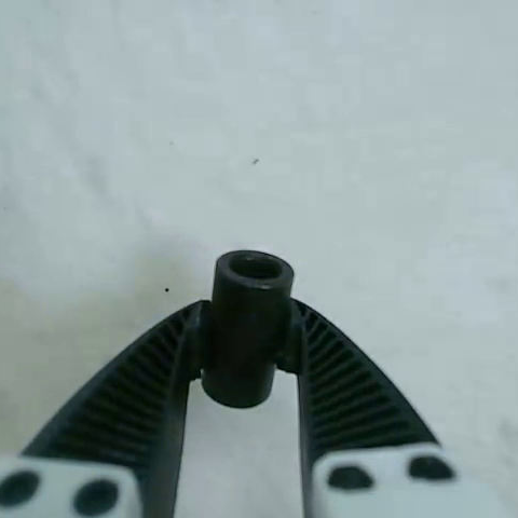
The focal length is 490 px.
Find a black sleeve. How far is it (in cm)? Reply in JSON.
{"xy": [248, 329], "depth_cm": 11.7}
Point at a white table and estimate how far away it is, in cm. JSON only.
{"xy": [396, 131], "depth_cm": 16.1}
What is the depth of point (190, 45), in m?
0.161
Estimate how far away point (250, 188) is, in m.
0.160
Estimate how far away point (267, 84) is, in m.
0.161
